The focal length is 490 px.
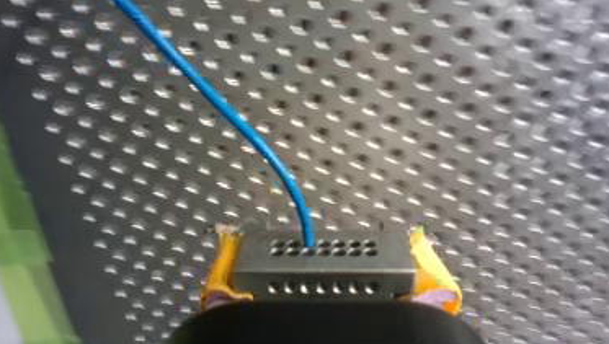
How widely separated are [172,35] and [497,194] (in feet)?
0.667

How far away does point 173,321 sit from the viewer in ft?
1.130

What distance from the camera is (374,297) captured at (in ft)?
0.364

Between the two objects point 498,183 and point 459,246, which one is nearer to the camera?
point 498,183

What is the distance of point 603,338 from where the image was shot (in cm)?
32.9

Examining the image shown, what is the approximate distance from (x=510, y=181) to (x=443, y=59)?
3.29 inches

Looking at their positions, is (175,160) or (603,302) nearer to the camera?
(175,160)

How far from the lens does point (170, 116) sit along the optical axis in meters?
0.281

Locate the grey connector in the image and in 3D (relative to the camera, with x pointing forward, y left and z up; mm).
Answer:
[320,261], at (112, -4, -21)

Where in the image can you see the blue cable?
(217,101)

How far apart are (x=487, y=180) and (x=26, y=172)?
0.274m

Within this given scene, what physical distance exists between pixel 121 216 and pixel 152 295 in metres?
0.063

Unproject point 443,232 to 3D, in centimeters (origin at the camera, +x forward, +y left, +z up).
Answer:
(30.0, -8.5, -3.7)

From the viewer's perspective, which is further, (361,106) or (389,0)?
(361,106)

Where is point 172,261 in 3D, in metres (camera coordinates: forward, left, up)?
(0.326, 0.087, -0.059)

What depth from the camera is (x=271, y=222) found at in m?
0.306

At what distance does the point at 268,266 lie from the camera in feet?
0.366

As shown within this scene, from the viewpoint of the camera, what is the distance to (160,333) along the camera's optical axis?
350mm

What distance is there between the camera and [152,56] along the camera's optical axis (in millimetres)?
267
